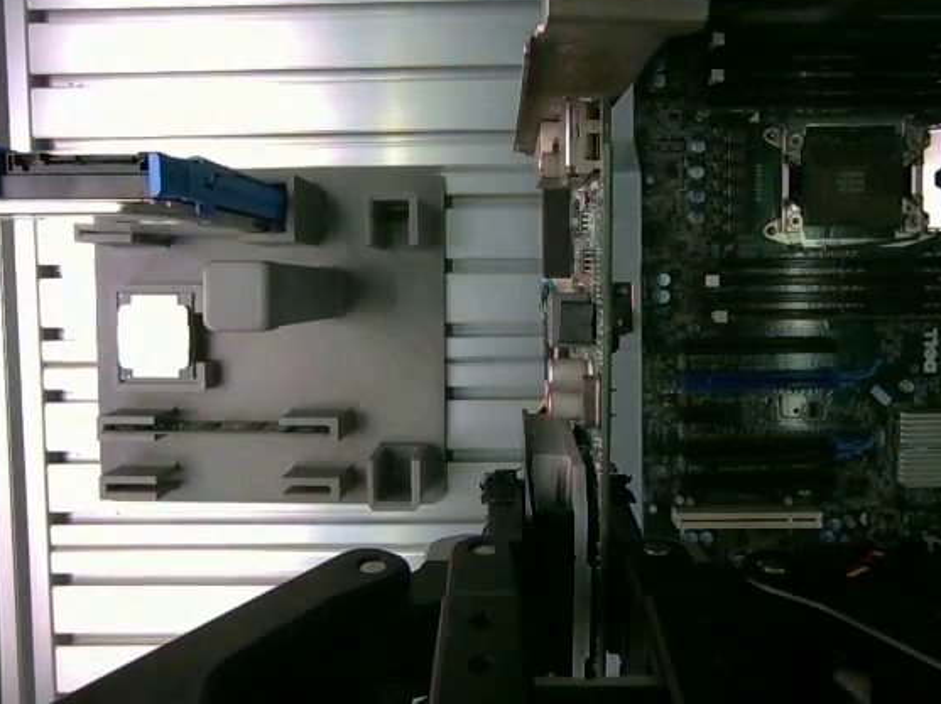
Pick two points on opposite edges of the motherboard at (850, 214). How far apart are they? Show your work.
Physical span ≈ 30.4 cm
Endpoints: (848, 27), (854, 542)
Span in pixels = √((854 - 848)² + (542 - 27)²) = 515 px
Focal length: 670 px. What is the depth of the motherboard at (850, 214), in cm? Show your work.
Distance = focal length · physical span / span in pixels = 670 · 30.4 / 515 = 39.5 cm
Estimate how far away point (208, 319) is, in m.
0.271
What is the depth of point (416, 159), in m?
0.410
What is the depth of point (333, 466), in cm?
41.3
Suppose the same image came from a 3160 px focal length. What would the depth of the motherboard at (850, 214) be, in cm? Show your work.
Distance = focal length · physical span / span in pixels = 3160 · 30.4 / 515 = 186.5 cm
